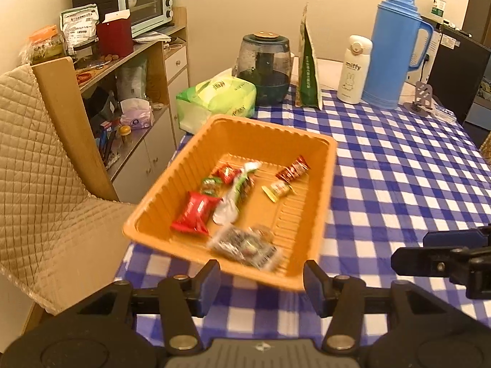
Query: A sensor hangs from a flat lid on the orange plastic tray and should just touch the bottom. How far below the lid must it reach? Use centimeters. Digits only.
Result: 6.6
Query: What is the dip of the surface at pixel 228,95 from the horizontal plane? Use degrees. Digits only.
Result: 35
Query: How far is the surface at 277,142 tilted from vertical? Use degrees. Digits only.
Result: 16
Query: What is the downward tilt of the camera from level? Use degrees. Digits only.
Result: 44
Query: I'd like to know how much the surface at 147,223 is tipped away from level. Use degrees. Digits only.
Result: 74
